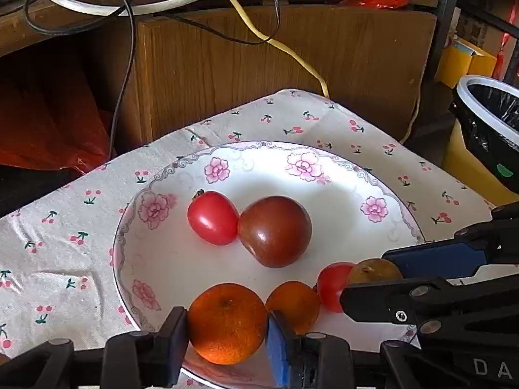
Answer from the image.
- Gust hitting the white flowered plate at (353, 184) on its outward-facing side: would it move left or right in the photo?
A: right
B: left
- B
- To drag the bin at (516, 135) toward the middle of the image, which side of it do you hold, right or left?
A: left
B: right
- A
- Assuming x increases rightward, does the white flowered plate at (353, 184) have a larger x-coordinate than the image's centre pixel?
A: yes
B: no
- A
